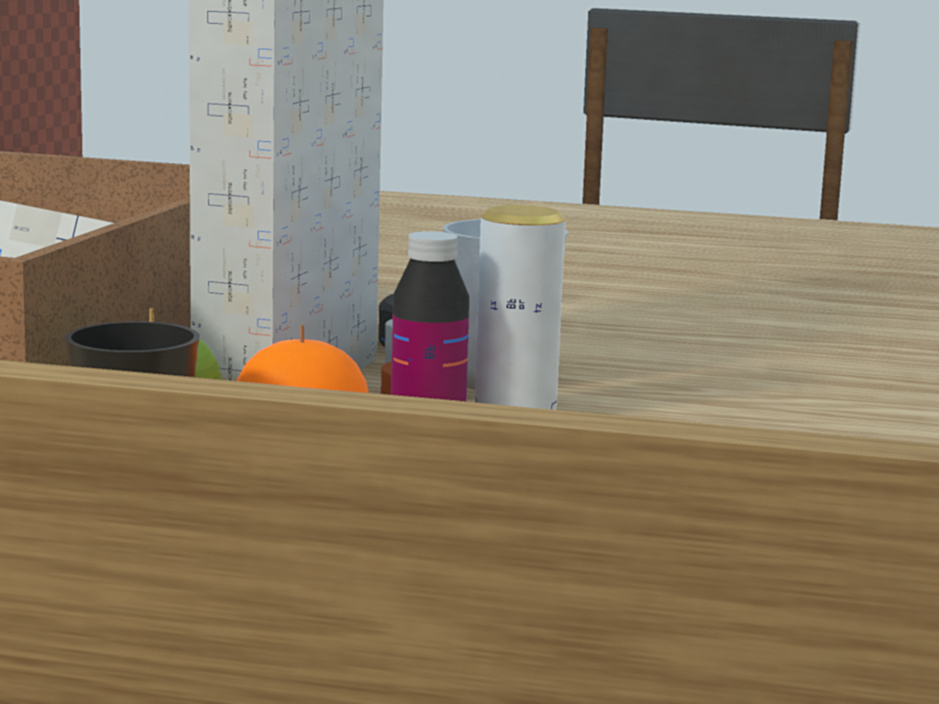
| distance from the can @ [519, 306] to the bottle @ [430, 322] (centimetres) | 6.2 |
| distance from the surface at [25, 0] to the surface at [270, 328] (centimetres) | 518.5 |
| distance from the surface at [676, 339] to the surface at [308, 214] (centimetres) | 36.9 |
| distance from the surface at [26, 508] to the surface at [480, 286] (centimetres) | 53.2 |
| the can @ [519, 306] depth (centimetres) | 107.1 |
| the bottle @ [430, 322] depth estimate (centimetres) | 104.3 |
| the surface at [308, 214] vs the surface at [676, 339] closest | surface at [308, 214] |
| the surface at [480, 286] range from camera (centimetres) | 108.8 |
